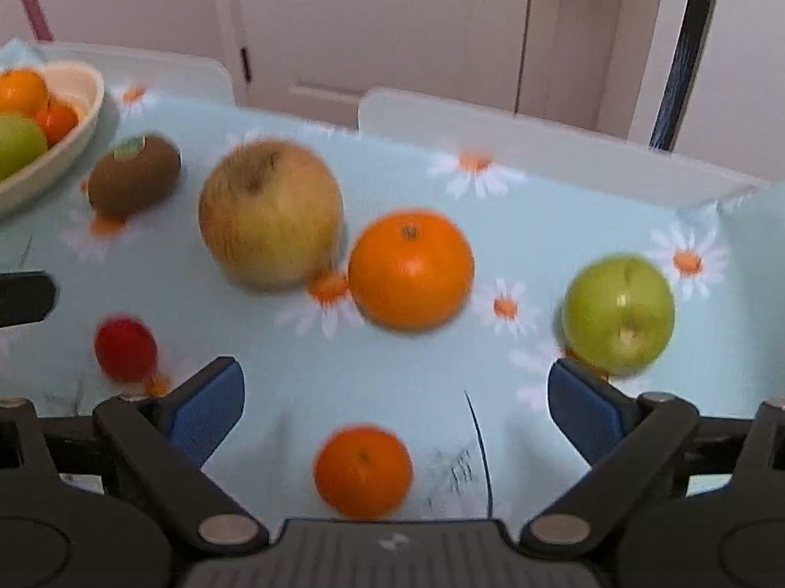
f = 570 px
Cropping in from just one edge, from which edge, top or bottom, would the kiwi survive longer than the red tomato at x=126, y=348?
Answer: bottom
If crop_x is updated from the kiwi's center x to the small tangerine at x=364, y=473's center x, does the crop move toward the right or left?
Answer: right
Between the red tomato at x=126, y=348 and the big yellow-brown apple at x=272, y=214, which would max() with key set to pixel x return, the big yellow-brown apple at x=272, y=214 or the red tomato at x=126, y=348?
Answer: the big yellow-brown apple
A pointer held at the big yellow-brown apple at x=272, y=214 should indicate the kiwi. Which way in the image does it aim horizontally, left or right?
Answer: left
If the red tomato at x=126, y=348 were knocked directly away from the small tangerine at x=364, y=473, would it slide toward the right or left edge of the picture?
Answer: left
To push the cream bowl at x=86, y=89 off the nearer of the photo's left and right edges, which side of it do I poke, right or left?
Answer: right
